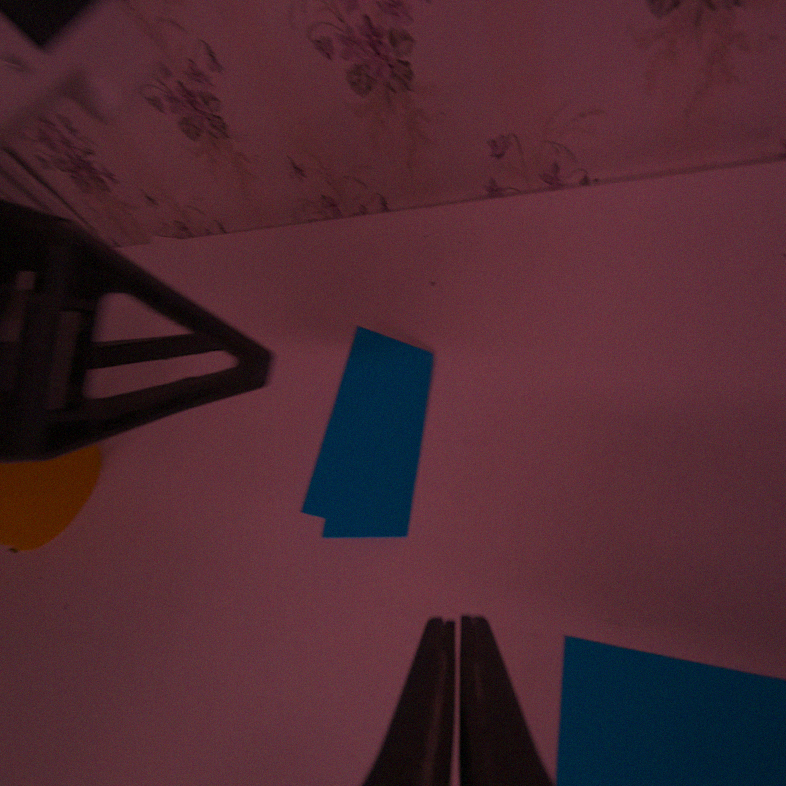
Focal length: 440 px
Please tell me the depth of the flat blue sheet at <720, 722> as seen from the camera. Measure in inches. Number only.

6.8

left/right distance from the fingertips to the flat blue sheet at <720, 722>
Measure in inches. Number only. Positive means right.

+4.2

